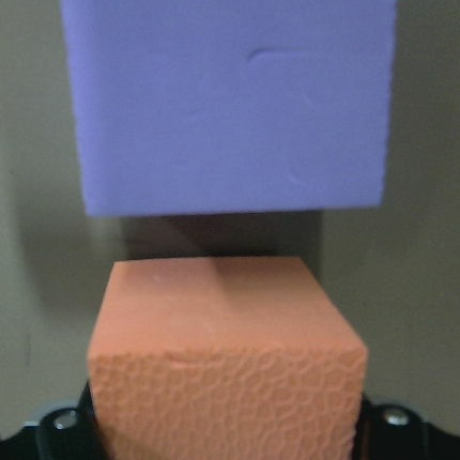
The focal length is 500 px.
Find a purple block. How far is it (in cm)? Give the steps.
Position in the image: (221, 102)
Edges: (74, 104), (388, 104)
Size in the image = 388 − 74 = 314 px
Actual size ≈ 5.9 cm
Distance from the camera = focal length × actual size ÷ size in the image = 500 × 5.9 ÷ 314 = 9.4 cm
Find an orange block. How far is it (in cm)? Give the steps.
Position in the image: (227, 366)
Edges: (91, 381), (362, 381)
Size in the image = 362 − 91 = 271 px
Actual size ≈ 5.8 cm
Distance from the camera = focal length × actual size ÷ size in the image = 500 × 5.8 ÷ 271 = 10.7 cm
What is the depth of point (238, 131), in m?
0.095
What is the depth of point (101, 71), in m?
0.092
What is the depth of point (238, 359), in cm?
10.4
